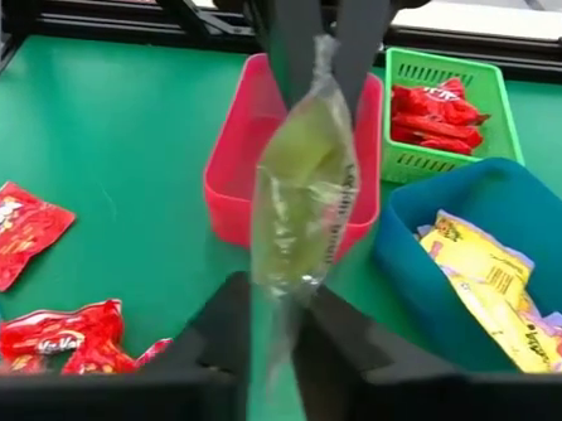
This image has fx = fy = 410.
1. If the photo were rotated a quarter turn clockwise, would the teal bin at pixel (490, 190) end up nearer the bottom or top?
Bottom
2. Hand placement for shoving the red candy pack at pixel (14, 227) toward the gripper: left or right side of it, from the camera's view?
Left
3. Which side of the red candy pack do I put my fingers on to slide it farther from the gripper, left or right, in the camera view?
Right
